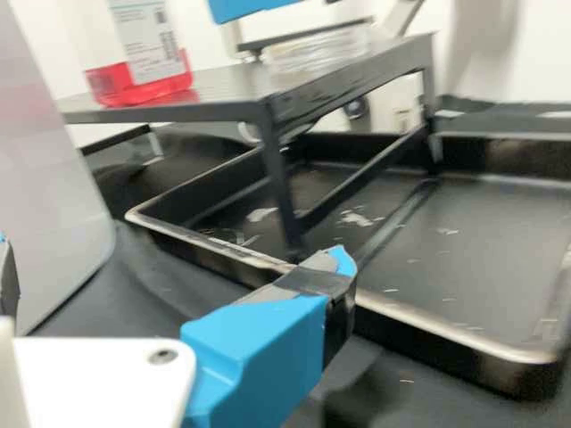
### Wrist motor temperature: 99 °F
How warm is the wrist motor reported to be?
99 °F

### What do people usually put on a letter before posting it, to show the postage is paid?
A stamp

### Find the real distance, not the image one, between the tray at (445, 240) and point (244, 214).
About 224 mm

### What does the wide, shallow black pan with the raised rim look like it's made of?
Dark metal

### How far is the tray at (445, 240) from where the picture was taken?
About 341 mm

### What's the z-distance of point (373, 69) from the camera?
About 304 mm

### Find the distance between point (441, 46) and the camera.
About 721 mm

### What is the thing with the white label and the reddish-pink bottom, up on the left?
It looks like a clear bottle with some reddish-pink liquid in it.

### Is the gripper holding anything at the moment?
No, it doesn't appear to be holding anything.

